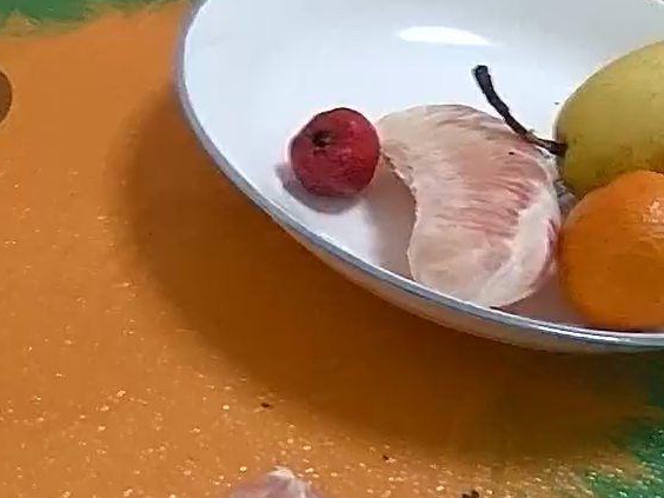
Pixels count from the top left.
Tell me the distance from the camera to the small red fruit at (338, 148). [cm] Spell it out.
Twenty-three centimetres

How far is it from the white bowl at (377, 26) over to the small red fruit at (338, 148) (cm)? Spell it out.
Nine centimetres

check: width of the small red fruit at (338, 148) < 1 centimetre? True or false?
False

